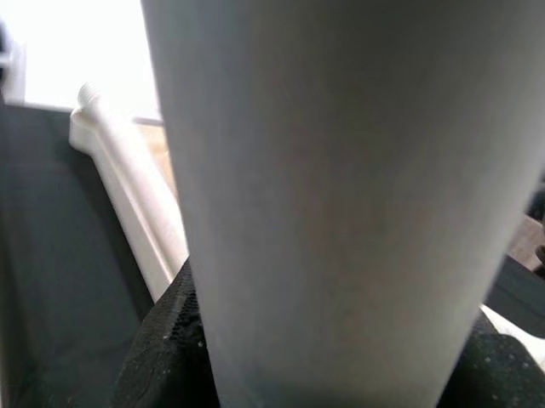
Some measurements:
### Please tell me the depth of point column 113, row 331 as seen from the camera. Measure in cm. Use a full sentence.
The distance from the camera to point column 113, row 331 is 24.0 cm.

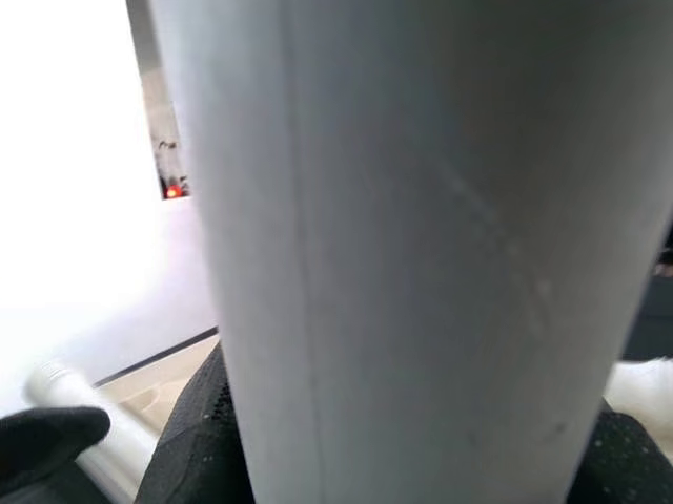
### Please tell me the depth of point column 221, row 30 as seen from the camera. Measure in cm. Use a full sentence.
The distance from the camera to point column 221, row 30 is 4.9 cm.

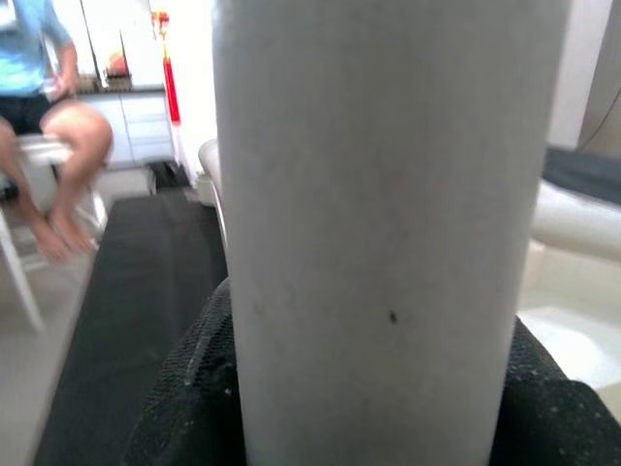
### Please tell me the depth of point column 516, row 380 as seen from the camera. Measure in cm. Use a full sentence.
The distance from the camera to point column 516, row 380 is 6.2 cm.

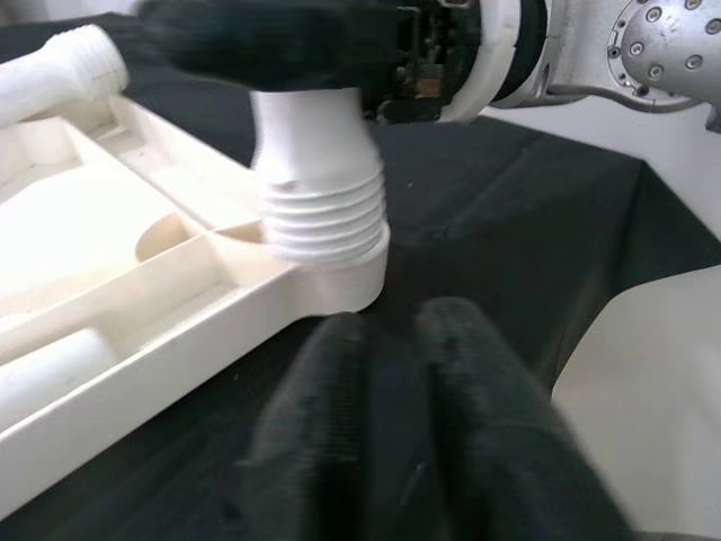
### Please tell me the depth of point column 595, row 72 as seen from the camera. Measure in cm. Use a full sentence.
The distance from the camera to point column 595, row 72 is 19.9 cm.

